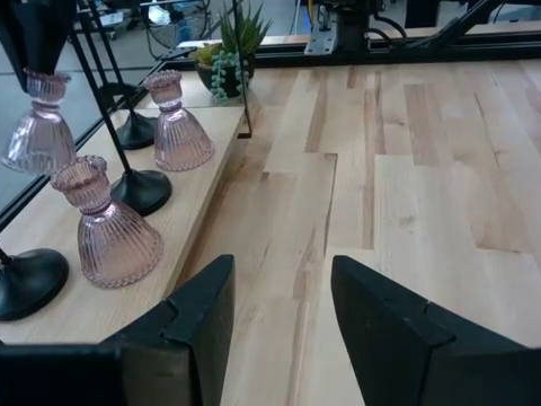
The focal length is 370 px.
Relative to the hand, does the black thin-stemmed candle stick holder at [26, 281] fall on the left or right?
left
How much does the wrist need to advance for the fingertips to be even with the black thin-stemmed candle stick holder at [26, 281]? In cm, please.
14.8
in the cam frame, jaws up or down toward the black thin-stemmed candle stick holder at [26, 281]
down
